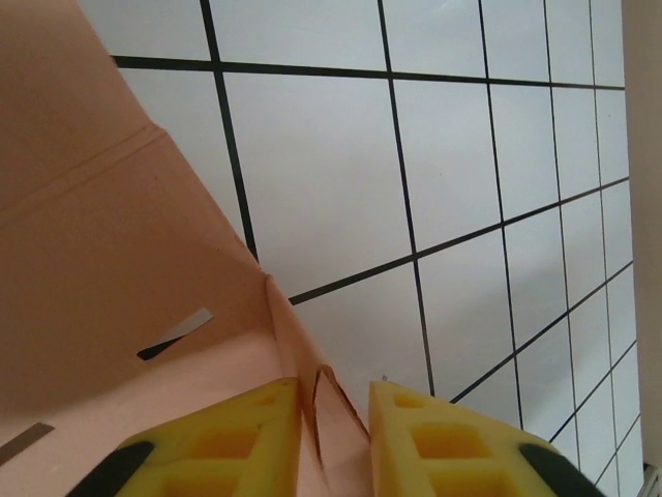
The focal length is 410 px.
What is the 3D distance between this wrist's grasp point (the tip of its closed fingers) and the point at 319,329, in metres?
0.10

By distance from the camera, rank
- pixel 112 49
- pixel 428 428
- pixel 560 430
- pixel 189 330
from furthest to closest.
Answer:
pixel 560 430 → pixel 189 330 → pixel 112 49 → pixel 428 428

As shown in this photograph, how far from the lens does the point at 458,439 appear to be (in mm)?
70

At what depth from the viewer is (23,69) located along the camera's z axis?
12.6 centimetres

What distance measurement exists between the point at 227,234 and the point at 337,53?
0.10 meters

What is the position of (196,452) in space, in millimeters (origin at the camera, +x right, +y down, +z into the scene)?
(-21, 32, 64)

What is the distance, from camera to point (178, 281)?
167 mm

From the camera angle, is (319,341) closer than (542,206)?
Yes

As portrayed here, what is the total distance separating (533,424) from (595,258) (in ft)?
0.61

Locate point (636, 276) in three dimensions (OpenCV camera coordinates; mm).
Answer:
(387, 33, 509)

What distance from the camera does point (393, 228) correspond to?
22.3cm

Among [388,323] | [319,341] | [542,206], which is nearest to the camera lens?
[319,341]

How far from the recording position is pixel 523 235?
0.32 metres

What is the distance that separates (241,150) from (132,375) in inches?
3.87

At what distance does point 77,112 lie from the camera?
14.2 centimetres

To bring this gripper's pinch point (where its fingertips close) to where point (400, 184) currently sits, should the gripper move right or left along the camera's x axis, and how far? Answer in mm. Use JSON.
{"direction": "right", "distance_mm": 38}

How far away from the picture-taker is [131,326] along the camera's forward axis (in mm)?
157

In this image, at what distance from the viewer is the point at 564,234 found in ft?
1.19

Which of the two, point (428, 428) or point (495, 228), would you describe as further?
point (495, 228)

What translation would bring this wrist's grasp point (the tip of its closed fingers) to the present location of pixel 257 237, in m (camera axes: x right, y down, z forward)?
(-0.032, -0.040, 0.078)

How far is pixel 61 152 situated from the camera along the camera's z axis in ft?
0.46

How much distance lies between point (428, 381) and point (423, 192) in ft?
0.37

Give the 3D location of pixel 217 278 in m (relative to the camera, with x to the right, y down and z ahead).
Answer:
(-0.047, 0.012, 0.175)

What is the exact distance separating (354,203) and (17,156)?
136 mm

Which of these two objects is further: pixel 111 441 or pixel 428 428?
pixel 111 441

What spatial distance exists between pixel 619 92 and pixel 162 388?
0.53 m

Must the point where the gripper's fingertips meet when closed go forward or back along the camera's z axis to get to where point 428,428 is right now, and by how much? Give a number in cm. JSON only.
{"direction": "back", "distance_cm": 2.3}
